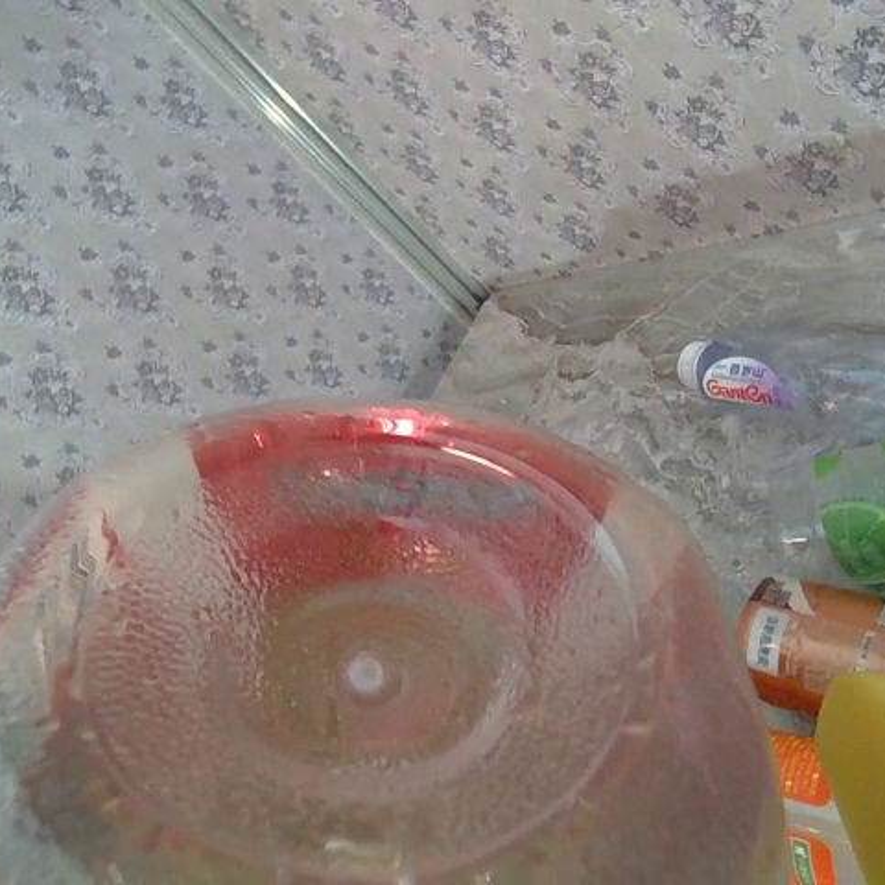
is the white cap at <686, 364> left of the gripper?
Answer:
no
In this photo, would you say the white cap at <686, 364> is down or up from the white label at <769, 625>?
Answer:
up
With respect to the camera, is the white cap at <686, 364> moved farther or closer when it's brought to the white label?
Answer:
closer
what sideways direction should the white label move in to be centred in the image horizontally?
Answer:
left
